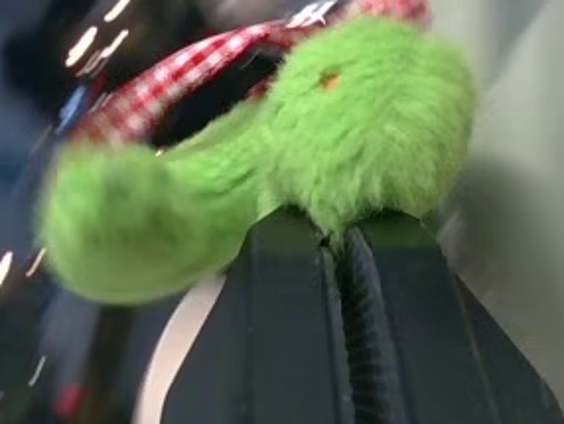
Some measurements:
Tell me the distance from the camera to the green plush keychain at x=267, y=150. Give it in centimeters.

Roughly 9.9cm from the viewpoint.

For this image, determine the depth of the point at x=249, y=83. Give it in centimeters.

Its depth is about 11.0cm.

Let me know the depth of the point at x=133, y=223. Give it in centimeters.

It's 10.7cm away.

